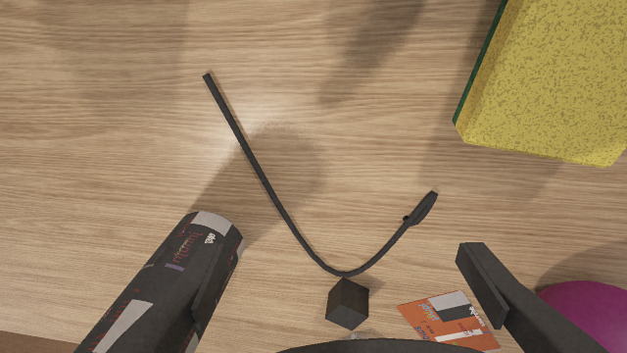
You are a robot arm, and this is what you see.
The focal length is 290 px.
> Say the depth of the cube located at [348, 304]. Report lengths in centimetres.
Approx. 21.8 cm
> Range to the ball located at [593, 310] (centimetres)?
Approx. 15.9 cm
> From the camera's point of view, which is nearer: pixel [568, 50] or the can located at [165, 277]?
Pixel [568, 50]
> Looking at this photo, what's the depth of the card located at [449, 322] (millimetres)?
Approx. 242 mm
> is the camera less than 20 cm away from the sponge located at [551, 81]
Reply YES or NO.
YES
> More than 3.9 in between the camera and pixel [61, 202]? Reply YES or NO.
YES
